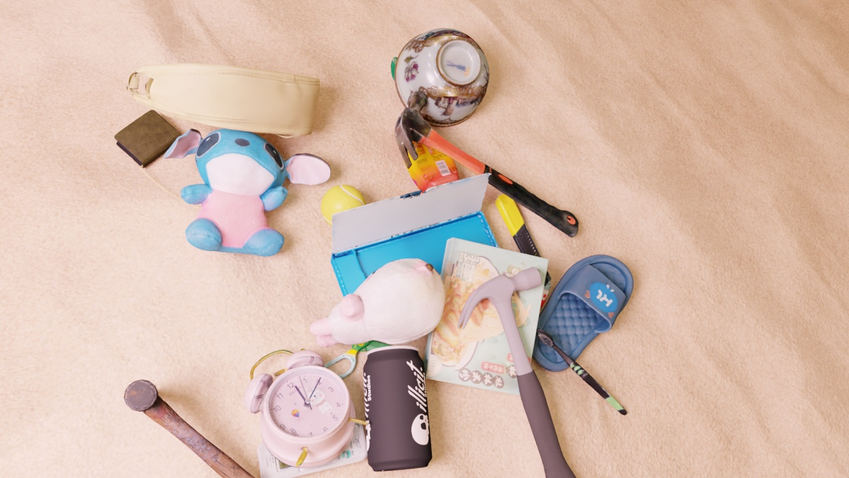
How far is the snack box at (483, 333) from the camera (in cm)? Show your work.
Opposite edges: (498, 248), (472, 387)
True span across the line of sight: about 19.6 cm
Apparent span = sqrt((498 - 472)^2 + (387 - 248)^2) = 141 px
Focal length: about 610 px
Distance from the camera = focal length * true span / apparent span = 610 * 19.6 / 141 = 84.8 cm
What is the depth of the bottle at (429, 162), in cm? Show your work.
Opposite edges: (421, 138), (437, 185)
True span across the line of sight: about 7.9 cm
Apparent span = sqrt((437 - 421)^2 + (185 - 138)^2) = 50 px
Distance from the camera = focal length * true span / apparent span = 610 * 7.9 / 50 = 96.4 cm
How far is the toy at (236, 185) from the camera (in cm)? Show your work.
Opposite edges: (167, 158), (323, 159)
True span across the line of sight: about 21.8 cm
Apparent span = sqrt((323 - 167)^2 + (159 - 158)^2) = 156 px
Distance from the camera = focal length * true span / apparent span = 610 * 21.8 / 156 = 85.2 cm
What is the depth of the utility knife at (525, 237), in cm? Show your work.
Opposite edges: (500, 194), (549, 290)
True span across the line of sight: about 16.8 cm
Apparent span = sqrt((549 - 500)^2 + (290 - 194)^2) = 108 px
Distance from the camera = focal length * true span / apparent span = 610 * 16.8 / 108 = 94.9 cm
